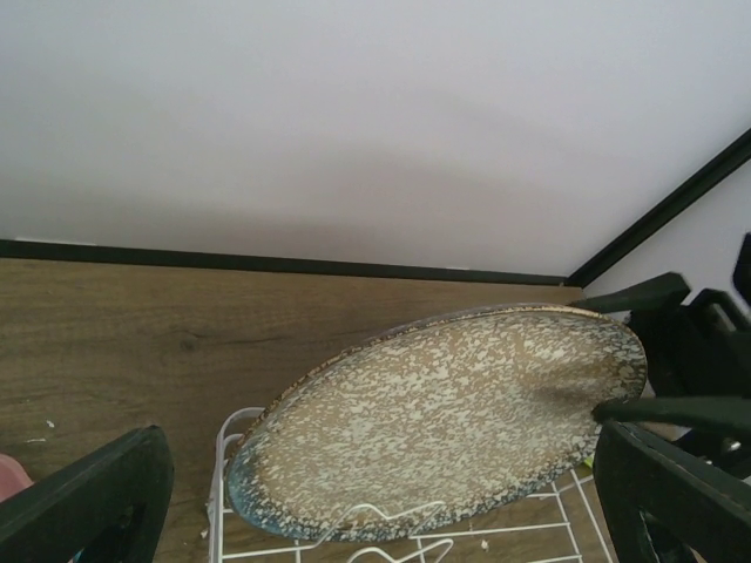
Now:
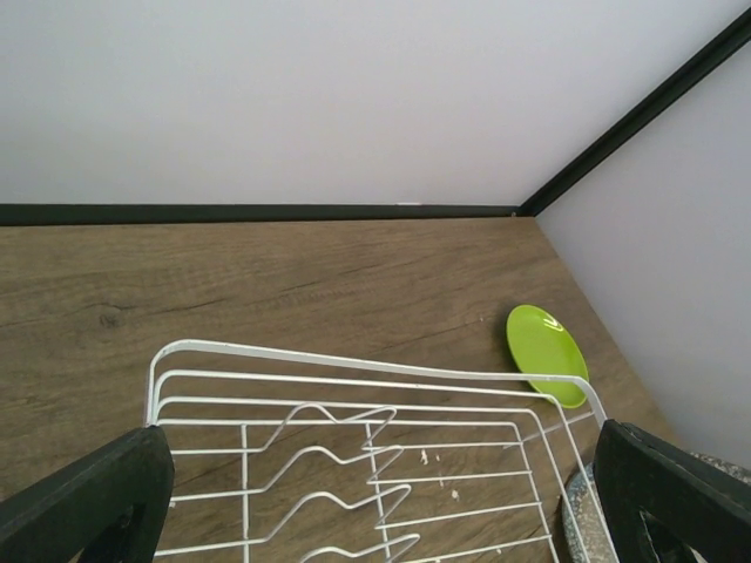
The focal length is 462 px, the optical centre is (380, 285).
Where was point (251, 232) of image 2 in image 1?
[311, 283]
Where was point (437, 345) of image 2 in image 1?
hidden
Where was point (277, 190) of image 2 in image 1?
[336, 249]
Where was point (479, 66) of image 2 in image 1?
[519, 146]
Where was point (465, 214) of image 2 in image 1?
[511, 280]
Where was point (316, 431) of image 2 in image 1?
hidden
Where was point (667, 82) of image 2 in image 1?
[711, 163]
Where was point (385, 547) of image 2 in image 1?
out of view
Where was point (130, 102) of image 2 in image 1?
[225, 170]
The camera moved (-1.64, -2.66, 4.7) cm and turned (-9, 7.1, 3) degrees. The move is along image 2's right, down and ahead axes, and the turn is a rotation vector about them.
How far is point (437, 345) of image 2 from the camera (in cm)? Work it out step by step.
Same point in image 1: hidden, so can't triangulate
Estimated depth ~ 54.0 cm
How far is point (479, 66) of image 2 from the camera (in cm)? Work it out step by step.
Same point in image 1: (519, 146)
Lens distortion: small
Without the rotation = (519, 146) rotated by (9, -7.1, -3) degrees = (456, 62)
Disparity in x = 456 - 479 = -23 px
Pixels from centre = 456 - 380 = 76 px
Depth = (focal length * move right - pixels from centre * move ahead) / disparity = (462 * (-1.64) - 76 * 4.7) / (-23) = (-757.68 - 357.2) / (-23) = -1114.88 / (-23) = 48.5 cm
